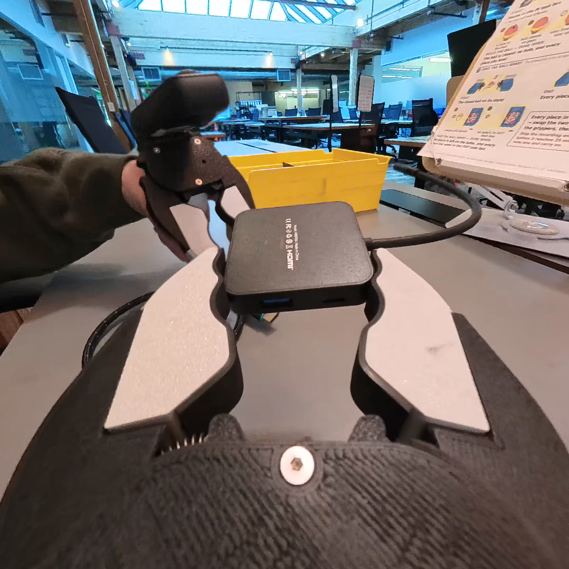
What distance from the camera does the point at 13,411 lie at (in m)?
0.214

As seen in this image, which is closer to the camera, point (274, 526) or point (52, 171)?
point (274, 526)

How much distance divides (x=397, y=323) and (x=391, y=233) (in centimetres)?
41.3

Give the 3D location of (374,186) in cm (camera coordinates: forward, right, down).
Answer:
(53.7, 17.7, -19.4)

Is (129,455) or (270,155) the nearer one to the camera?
(129,455)

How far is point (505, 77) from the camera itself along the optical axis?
0.375m

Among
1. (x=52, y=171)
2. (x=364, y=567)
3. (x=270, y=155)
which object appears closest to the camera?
(x=364, y=567)

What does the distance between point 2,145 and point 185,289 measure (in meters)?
6.101

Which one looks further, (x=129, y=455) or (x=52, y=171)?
(x=52, y=171)

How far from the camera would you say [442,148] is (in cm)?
43.7

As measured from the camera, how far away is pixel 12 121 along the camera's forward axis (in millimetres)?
4186

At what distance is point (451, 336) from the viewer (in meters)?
0.080

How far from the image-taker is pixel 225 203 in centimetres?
27.6

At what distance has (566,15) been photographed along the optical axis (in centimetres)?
32.2

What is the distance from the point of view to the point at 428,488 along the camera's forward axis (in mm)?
49

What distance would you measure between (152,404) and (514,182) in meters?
0.435

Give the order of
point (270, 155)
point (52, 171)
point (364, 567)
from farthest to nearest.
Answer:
point (270, 155) > point (52, 171) > point (364, 567)

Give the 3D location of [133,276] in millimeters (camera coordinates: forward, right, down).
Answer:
(375, -192, -13)

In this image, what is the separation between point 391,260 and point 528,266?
353mm

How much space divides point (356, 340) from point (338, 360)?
3.0cm

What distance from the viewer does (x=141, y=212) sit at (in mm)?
290

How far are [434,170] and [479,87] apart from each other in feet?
0.436

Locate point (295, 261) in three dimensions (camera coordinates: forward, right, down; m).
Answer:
(0.116, 0.005, -0.010)
